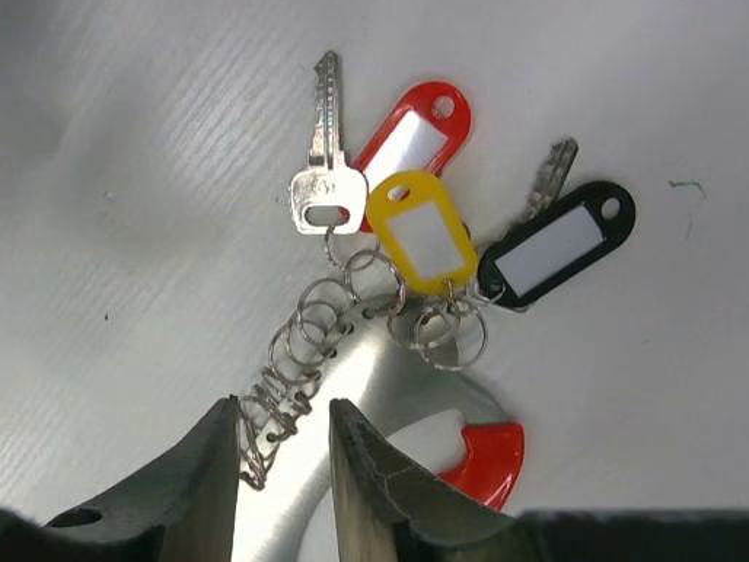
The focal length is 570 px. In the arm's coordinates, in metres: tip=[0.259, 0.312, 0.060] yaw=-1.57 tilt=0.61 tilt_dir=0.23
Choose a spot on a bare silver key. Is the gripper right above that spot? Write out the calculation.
Bare silver key: at (328, 185)
Spot straight below the gripper: (307, 352)
Gap right in the picture ≈ 0.006 m
Gap up in the picture ≈ 0.056 m
Picture right, in the arm's axes = (cos(yaw), sin(yaw)) = (cos(-1.57), sin(-1.57)) = (0.001, -1.000)
Picture up, in the arm's axes = (-sin(yaw), cos(yaw)) = (1.000, 0.001)
Move = gap right × picture right + gap up × picture up = 0.006 × (0.001, -1.000) + 0.056 × (1.000, 0.001) = (0.056, -0.006) m
Goal = tip + move = (0.259, 0.312) + (0.056, -0.006) = (0.315, 0.306) m
Distance to move = √(0.056² + (-0.006)²) = 0.056 m
Lined up (within 0.02 m)? 0.056 ≥ 0.02, so no
